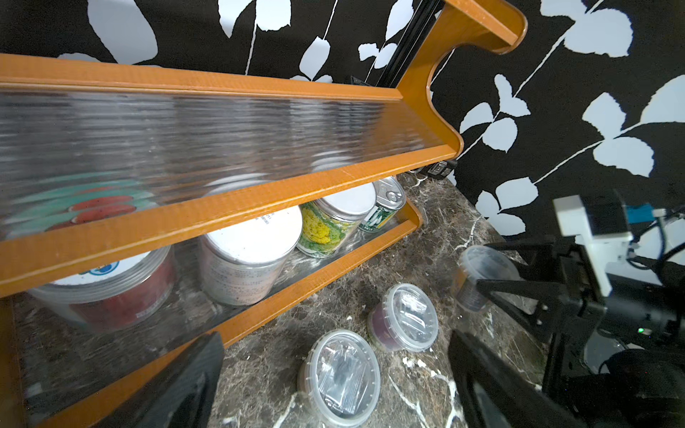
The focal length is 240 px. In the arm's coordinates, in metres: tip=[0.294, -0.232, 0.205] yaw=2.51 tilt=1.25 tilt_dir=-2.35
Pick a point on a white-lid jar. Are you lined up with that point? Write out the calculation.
White-lid jar: pixel (246, 250)
Spot straight below the gripper: (254, 401)
Offset right in the image ≈ -0.042 m
Offset up in the image ≈ 0.073 m
Image right, in the arm's axes = (cos(yaw), sin(yaw)) = (cos(2.51), sin(2.51)) = (-0.807, 0.590)
Image up, in the arm's axes = (-sin(yaw), cos(yaw)) = (-0.590, -0.807)
Move = offset right × image right + offset up × image up = -0.042 × (-0.807, 0.590) + 0.073 × (-0.590, -0.807) = (-0.009, -0.084) m
Target = tip + move = (0.294, -0.232) + (-0.009, -0.084) = (0.285, -0.316) m
Length of the move = √((-0.009)² + (-0.084)²) = 0.084 m
Lined up (within 0.02 m)? 0.084 ≥ 0.02, so no
